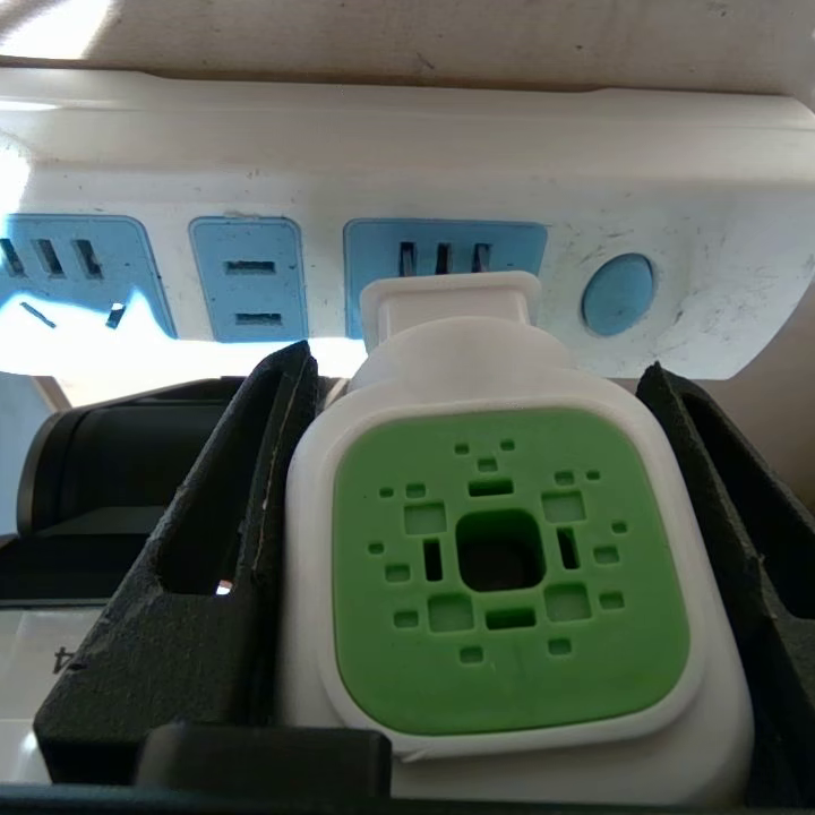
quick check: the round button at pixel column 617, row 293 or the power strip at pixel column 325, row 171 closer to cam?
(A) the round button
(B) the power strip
(B)
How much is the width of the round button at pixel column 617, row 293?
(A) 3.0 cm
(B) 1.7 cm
(B)
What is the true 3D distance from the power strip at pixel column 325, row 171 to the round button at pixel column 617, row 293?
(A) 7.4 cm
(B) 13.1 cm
(A)
